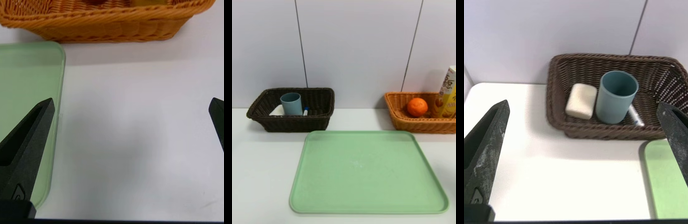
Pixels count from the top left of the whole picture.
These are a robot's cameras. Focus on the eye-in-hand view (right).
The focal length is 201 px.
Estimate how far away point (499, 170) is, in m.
0.406
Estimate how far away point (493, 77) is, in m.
0.535
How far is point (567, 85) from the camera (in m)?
0.511
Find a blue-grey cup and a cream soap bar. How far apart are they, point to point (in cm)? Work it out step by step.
Blue-grey cup: at (616, 96), depth ≈ 39.3 cm
Cream soap bar: at (581, 100), depth ≈ 46.2 cm
Gap across the image ≈ 6.3 cm
Depth gap = 46.2 - 39.3 = 6.9 cm
Straight-line distance = √(gap across the image² + depth gap²) = √(6.3² + 6.9²) = 9.3 cm
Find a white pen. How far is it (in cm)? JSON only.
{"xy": [635, 115], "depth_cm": 48.5}
